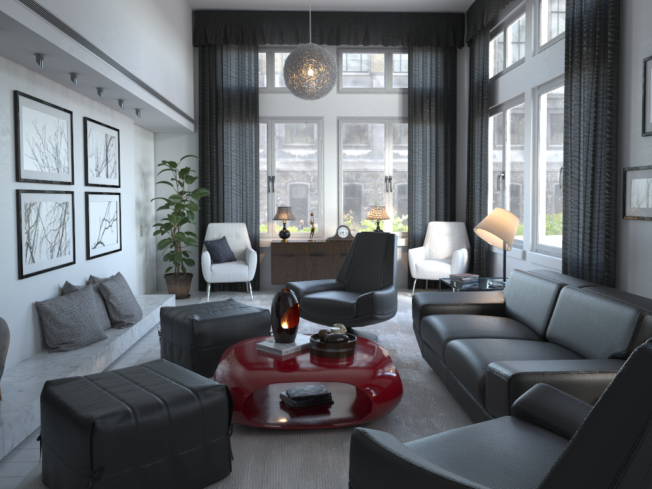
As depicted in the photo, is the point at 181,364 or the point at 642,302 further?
the point at 181,364

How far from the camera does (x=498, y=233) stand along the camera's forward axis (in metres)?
4.21

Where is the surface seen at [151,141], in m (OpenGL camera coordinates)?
(-2.05, 0.94, -6.64)

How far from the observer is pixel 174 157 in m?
6.74

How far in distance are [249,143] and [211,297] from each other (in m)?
1.84

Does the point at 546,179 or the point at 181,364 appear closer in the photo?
the point at 181,364

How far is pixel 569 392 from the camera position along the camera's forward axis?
2.12 m

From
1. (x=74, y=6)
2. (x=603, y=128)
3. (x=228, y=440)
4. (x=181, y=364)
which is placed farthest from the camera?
(x=603, y=128)

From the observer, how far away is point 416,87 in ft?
21.9

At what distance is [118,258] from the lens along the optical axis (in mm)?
5059

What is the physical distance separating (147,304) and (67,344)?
1.59m

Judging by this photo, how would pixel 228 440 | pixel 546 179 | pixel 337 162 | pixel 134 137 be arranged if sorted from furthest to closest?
pixel 337 162
pixel 134 137
pixel 546 179
pixel 228 440

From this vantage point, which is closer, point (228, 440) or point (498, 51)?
point (228, 440)

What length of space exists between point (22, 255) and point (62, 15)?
1.37m

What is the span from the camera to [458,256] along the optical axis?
19.7 feet

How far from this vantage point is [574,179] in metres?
4.05

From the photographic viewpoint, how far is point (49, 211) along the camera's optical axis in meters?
3.65

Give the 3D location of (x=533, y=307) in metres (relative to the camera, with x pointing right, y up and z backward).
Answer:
(1.21, -0.50, -3.29)

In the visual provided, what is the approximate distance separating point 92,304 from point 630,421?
3.45m

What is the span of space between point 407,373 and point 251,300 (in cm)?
286

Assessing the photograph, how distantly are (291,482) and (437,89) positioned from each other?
17.9ft

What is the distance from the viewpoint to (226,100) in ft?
21.7

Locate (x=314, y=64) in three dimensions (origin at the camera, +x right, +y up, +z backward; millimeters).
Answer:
(-105, 1403, -5034)
